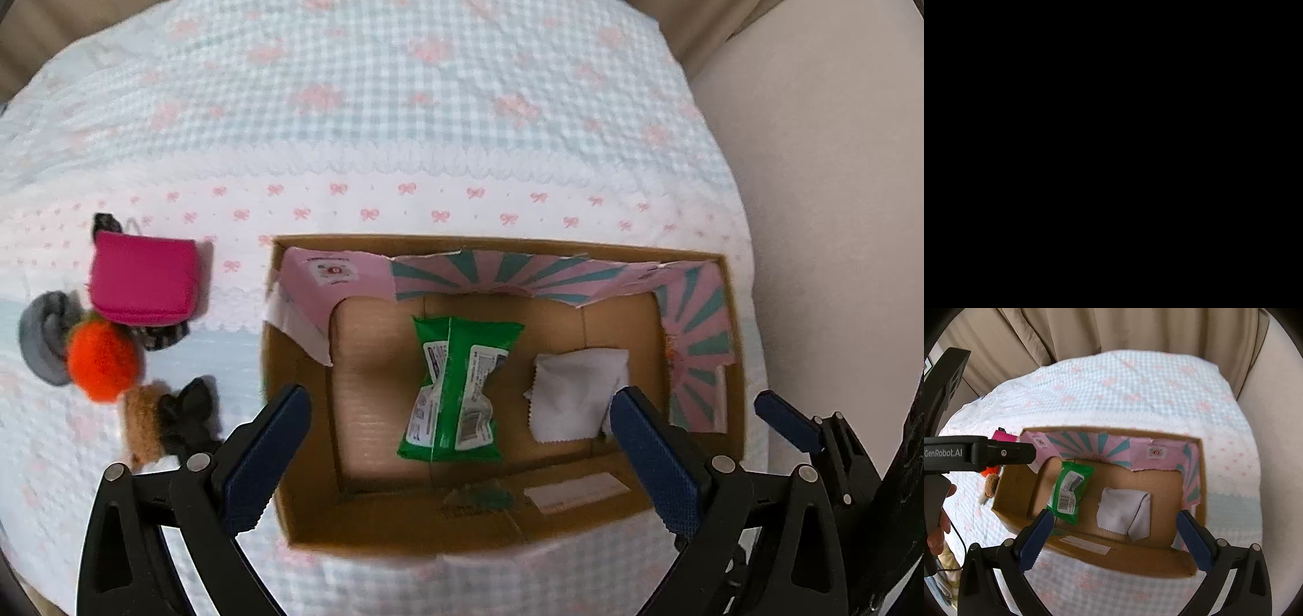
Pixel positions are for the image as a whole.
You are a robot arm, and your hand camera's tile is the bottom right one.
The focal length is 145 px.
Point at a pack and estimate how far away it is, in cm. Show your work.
Location: (1069, 490)
Edge pixels: (1054, 486), (1082, 496)
Size in the image = √((1082 − 1054)² + (496 − 486)²) = 30 px
Physical size ≈ 5.2 cm
Depth = focal length × physical size ÷ size in the image = 145 × 5.2 ÷ 30 = 25.1 cm
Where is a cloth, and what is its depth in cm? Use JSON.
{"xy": [1125, 509], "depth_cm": 22.5}
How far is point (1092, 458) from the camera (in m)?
0.272
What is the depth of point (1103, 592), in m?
0.182
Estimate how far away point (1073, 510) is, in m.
0.232
